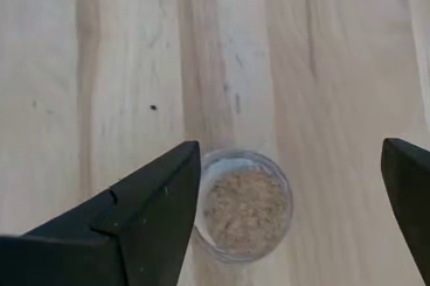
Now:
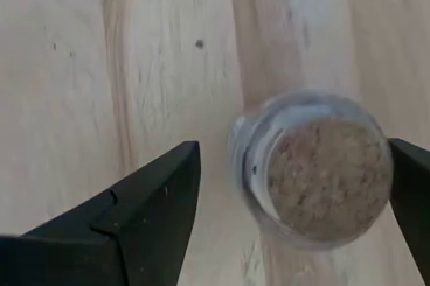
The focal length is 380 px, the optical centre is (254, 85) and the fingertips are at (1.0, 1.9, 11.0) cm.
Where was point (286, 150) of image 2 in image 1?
[216, 190]
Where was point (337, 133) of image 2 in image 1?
[252, 178]
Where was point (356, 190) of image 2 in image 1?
[265, 218]
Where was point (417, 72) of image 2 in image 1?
[322, 137]
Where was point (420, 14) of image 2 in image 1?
[325, 93]
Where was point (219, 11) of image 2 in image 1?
[170, 82]
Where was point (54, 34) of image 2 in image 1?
[35, 94]
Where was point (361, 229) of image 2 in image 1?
[270, 246]
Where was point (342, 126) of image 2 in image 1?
[256, 173]
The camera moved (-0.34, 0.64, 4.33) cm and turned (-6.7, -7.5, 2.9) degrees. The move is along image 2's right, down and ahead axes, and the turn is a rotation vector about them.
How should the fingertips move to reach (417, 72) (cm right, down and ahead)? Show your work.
Match in image 1: (322, 137)
Lens distortion: small
With the camera's turn undone = (322, 137) rotated by (6.7, 7.5, -2.9) degrees = (376, 88)
Parallax in x = 376 - 417 = -41 px
Pixels from centre = 376 - 254 = 122 px
Depth = (focal length × move right - pixels from centre × move ahead) / parallax = (380 × (-0.34) - 122 × 4.33) / (-41) = (-129.2 - 528.26) / (-41) = -657.46 / (-41) = 16.0 cm
Right of the camera = (x - centre x) × depth / focal length = (417 - 254) × 16.0 / 380 = 6.9 cm
Down from the camera = (y - centre y) × depth / focal length = (72 - 85) × 16.0 / 380 = -0.5 cm
From the fingertips = (right, down, depth) - fingertips = (6.9, -0.5, 16.0) - (1.0, 1.9, 11.0) = (5.9, -2.4, 5.0) cm
Between the fingers? no
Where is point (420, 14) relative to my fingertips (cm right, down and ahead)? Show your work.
Match in image 1: (325, 93)
Lens distortion: small
With the camera's turn undone = (325, 93) rotated by (6.7, 7.5, -2.9) degrees = (378, 43)
Parallax in x = 378 - 420 = -42 px
Pixels from centre = 378 - 254 = 124 px
Depth = (focal length × move right - pixels from centre × move ahead) / parallax = (380 × (-0.34) - 124 × 4.33) / (-42) = (-129.2 - 536.92) / (-42) = -666.12 / (-42) = 15.9 cm
Right of the camera = (x - centre x) × depth / focal length = (420 - 254) × 15.9 / 380 = 6.9 cm
Down from the camera = (y - centre y) × depth / focal length = (14 - 85) × 15.9 / 380 = -3.0 cm
From the fingertips = (right, down, depth) - fingertips = (6.9, -3.0, 15.9) - (1.0, 1.9, 11.0) = (5.9, -4.9, 4.9) cm
Between the fingers? no
